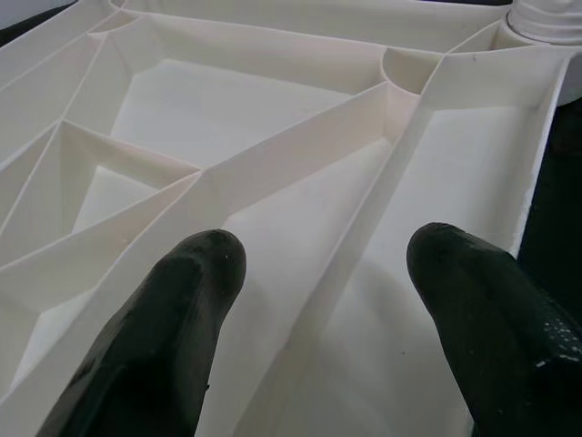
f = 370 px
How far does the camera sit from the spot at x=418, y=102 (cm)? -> 16.8 cm.
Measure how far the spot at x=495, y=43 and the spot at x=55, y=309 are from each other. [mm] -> 240 mm.
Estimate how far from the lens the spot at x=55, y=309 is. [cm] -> 14.8 cm.
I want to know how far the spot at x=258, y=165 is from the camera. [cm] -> 16.3 cm.
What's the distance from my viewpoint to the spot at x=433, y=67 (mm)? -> 176 mm.
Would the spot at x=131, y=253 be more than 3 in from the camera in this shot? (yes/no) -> Yes.
